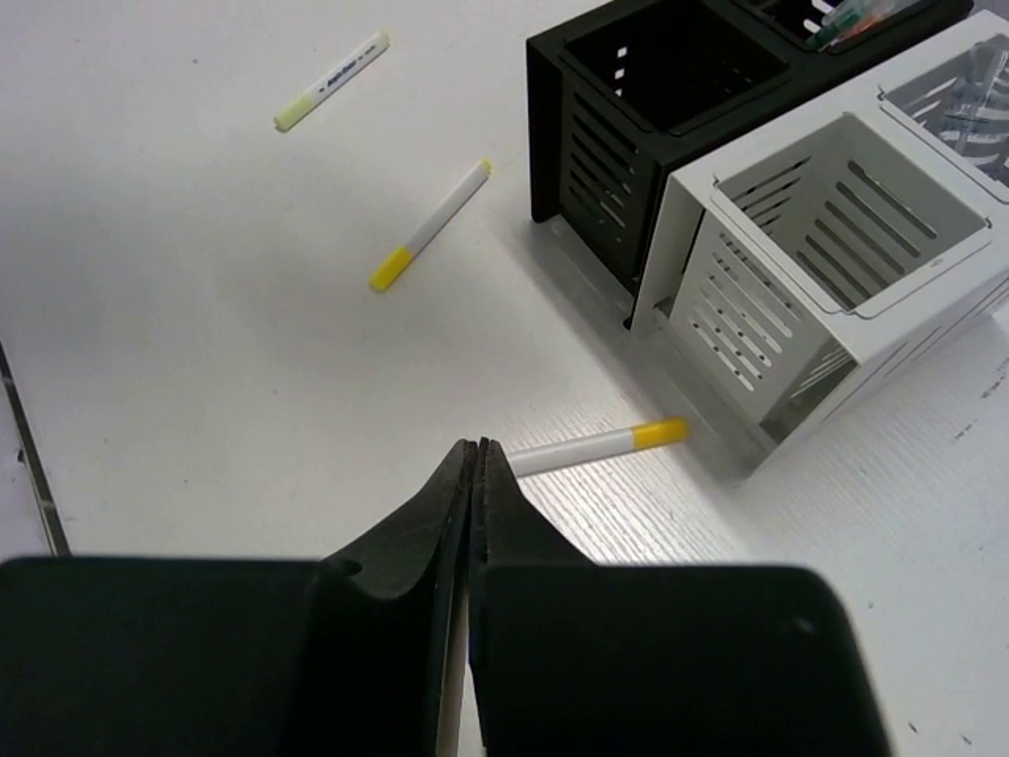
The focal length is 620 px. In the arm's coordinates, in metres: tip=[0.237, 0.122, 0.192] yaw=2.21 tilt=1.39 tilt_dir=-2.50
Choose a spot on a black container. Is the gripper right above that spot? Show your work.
Black container: pixel (642, 85)
Spot straight below the gripper: (509, 594)
Gap right in the image ≈ 0.078 m
Gap up in the image ≈ 0.257 m
Image right, in the arm's axes = (cos(yaw), sin(yaw)) = (cos(2.21), sin(2.21)) = (-0.597, 0.803)
Image up, in the arm's axes = (-sin(yaw), cos(yaw)) = (-0.803, -0.597)
Move = gap right × image right + gap up × image up = 0.078 × (-0.597, 0.803) + 0.257 × (-0.803, -0.597) = (-0.253, -0.091) m
Target = tip + move = (0.237, 0.122) + (-0.253, -0.091) = (-0.016, 0.031) m
Length of the move = √((-0.253)² + (-0.091)²) = 0.269 m
Lined up (within 0.02 m)? 0.269 ≥ 0.02, so no
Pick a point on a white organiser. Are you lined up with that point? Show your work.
White organiser: pixel (828, 248)
Spot straight below the gripper: (509, 594)
Gap right in the image ≈ 0.166 m
Gap up in the image ≈ 0.157 m
Image right, in the arm's axes = (cos(yaw), sin(yaw)) = (cos(2.21), sin(2.21)) = (-0.597, 0.803)
Image up, in the arm's axes = (-sin(yaw), cos(yaw)) = (-0.803, -0.597)
Move = gap right × image right + gap up × image up = 0.166 × (-0.597, 0.803) + 0.157 × (-0.803, -0.597) = (-0.225, 0.040) m
Target = tip + move = (0.237, 0.122) + (-0.225, 0.040) = (0.012, 0.162) m
Length of the move = √((-0.225)² + 0.040²) = 0.229 m
Lined up (within 0.02 m)? 0.229 ≥ 0.02, so no
